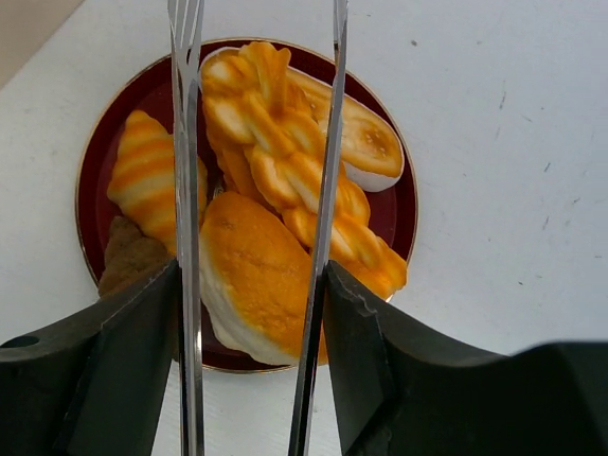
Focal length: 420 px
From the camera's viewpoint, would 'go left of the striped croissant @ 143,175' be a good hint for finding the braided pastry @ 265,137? No
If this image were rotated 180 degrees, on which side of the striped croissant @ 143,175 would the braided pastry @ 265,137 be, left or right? Left
